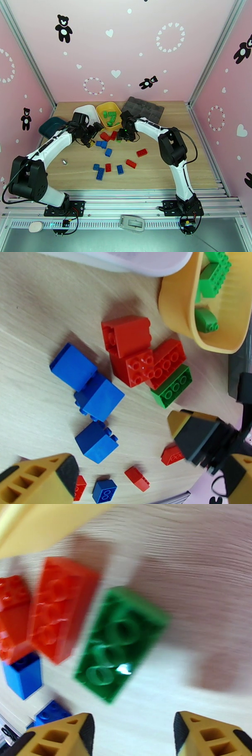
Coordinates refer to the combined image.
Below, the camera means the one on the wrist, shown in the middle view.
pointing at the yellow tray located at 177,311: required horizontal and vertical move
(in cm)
2.7 cm right, then 6.8 cm up
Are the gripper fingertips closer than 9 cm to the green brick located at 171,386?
no
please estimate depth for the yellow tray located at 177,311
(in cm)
~16.9 cm
